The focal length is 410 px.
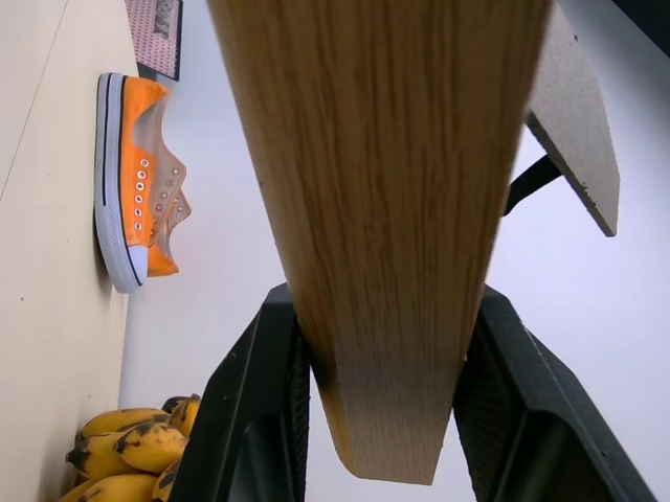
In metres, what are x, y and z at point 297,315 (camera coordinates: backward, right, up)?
(-0.068, -0.005, -0.011)

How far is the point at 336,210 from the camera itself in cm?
5.3

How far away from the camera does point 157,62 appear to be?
806mm

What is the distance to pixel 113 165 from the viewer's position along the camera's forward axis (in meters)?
0.439

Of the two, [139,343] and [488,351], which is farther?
[139,343]

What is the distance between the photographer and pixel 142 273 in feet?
1.532

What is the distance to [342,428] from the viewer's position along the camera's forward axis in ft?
0.293

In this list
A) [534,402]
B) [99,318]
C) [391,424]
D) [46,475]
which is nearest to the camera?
[534,402]

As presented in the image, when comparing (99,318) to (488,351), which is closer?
(488,351)

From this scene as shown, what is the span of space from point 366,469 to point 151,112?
51.6cm

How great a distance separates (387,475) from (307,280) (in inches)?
2.96

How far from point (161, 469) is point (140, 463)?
0.056 ft

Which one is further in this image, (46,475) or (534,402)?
(46,475)

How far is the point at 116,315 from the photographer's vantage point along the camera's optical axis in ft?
1.714

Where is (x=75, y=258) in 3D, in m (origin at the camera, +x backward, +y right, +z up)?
(-0.381, -0.237, -0.008)

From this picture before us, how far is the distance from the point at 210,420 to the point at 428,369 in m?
0.036

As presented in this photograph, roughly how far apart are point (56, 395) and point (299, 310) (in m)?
0.380

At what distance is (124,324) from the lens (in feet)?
1.842

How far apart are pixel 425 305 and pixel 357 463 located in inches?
2.53

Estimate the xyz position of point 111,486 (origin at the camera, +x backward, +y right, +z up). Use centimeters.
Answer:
(-30.0, -16.1, -17.5)

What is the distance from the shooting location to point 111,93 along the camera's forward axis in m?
0.460

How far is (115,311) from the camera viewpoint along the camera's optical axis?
0.517 metres

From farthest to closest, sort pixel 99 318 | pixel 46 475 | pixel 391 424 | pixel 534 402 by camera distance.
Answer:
pixel 99 318 > pixel 46 475 > pixel 391 424 > pixel 534 402
